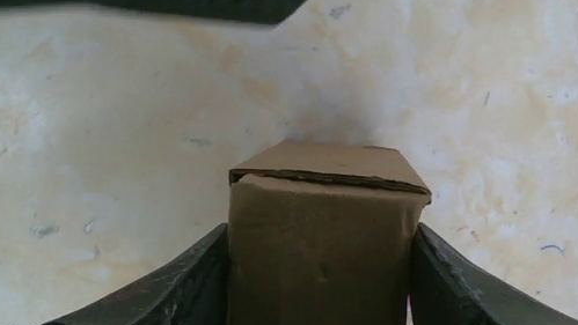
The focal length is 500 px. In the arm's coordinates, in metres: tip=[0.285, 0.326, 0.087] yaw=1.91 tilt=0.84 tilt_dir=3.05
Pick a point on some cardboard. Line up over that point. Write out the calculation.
Cardboard: pixel (328, 200)
Spot straight below the gripper: (320, 235)
Error right in the image ≈ -0.008 m
Error up in the image ≈ 0.016 m
Image right, in the arm's axes = (cos(yaw), sin(yaw)) = (cos(1.91), sin(1.91)) = (-0.333, 0.943)
Image up, in the arm's axes = (-sin(yaw), cos(yaw)) = (-0.943, -0.333)
Move = error right * image right + error up * image up = -0.008 * (-0.333, 0.943) + 0.016 * (-0.943, -0.333) = (-0.012, -0.013) m
Target = tip + move = (0.285, 0.326) + (-0.012, -0.013) = (0.273, 0.313) m
Length of the move = sqrt((-0.012)^2 + (-0.013)^2) = 0.018 m
Lined up already (within 0.02 m)? 0.018 < 0.02, so yes
